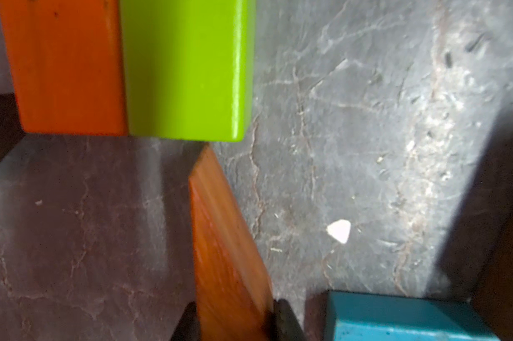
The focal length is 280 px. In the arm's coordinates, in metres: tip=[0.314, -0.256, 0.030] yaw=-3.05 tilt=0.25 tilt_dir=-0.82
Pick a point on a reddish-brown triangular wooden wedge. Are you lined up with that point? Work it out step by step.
Reddish-brown triangular wooden wedge: at (233, 280)
Spot straight below the gripper: (237, 315)
Error right in the image ≈ 0.001 m
Error up in the image ≈ 0.023 m
Image right, in the arm's axes = (cos(yaw), sin(yaw)) = (cos(-3.05), sin(-3.05)) = (-0.996, -0.091)
Image up, in the arm's axes = (-sin(yaw), cos(yaw)) = (0.091, -0.996)
Move = error right × image right + error up × image up = 0.001 × (-0.996, -0.091) + 0.023 × (0.091, -0.996) = (0.001, -0.023) m
Goal = tip + move = (0.314, -0.256) + (0.001, -0.023) = (0.315, -0.279) m
Distance to move = √(0.001² + (-0.023)²) = 0.023 m
Lined up (within 0.02 m)? 0.023 ≥ 0.02, so no
